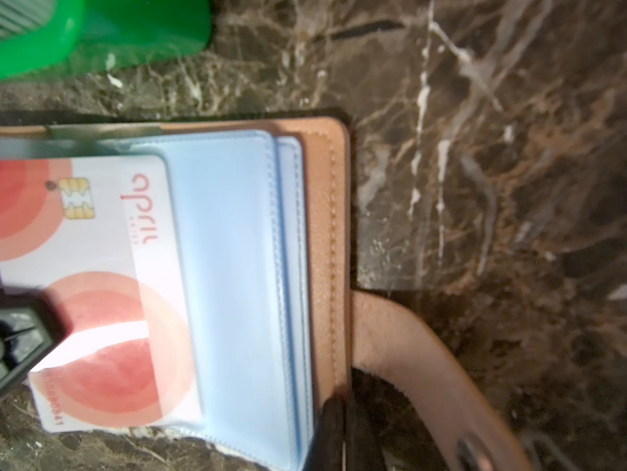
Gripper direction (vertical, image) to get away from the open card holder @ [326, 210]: down.
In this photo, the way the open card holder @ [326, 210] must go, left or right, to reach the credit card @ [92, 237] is left.
